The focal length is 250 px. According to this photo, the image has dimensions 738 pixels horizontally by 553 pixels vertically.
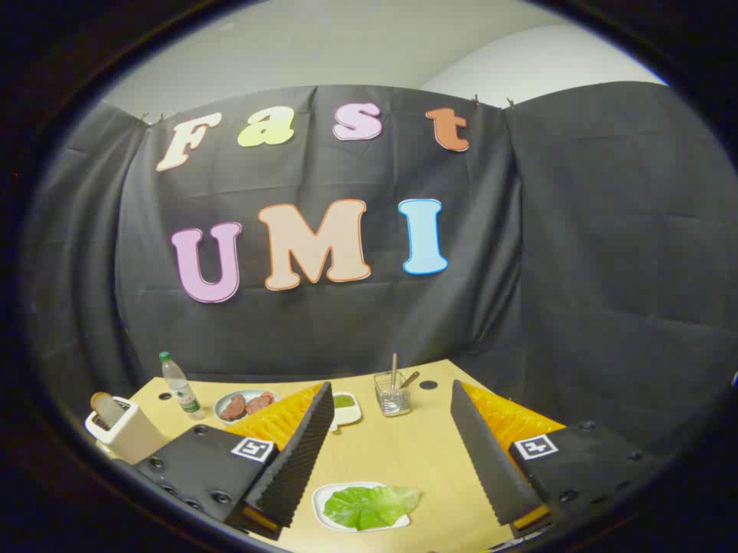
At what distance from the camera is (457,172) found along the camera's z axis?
3.246 ft

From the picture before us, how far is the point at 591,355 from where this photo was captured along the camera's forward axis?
22.81 inches

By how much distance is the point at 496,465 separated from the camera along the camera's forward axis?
5.4cm

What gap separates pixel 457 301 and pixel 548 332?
41.9 cm

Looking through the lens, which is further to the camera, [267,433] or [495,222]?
[495,222]

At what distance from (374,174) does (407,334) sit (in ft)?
2.365

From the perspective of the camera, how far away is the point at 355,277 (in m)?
0.898

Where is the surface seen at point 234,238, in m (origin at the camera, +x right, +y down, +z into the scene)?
(-0.491, -0.160, 0.814)

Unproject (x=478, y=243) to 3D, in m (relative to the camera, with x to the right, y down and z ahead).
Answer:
(0.443, -0.161, 0.953)

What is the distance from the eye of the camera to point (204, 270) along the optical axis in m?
0.800

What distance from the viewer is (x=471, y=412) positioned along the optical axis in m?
0.094

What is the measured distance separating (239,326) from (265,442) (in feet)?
2.968

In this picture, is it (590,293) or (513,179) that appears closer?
(590,293)

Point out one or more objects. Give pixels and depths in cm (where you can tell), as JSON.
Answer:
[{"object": "toaster", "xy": [127, 432]}, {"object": "worktop", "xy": [400, 453], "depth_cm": 40.2}]

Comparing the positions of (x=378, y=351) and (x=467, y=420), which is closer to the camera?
(x=467, y=420)

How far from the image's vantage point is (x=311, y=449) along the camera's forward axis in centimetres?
8.6

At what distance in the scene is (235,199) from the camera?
80.5cm

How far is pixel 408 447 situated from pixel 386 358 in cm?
50.5
